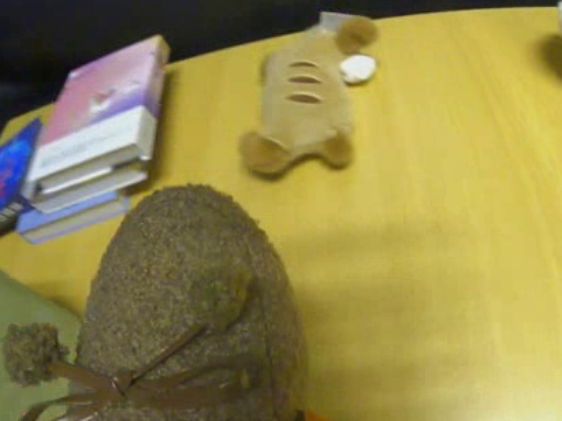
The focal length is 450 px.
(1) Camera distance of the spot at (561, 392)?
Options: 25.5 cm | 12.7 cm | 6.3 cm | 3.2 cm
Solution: 25.5 cm
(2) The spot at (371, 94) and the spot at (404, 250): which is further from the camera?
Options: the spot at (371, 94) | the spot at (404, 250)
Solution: the spot at (371, 94)
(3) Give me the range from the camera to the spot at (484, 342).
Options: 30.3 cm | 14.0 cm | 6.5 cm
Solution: 30.3 cm
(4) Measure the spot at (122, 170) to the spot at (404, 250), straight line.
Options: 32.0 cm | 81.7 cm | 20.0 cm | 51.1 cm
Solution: 32.0 cm
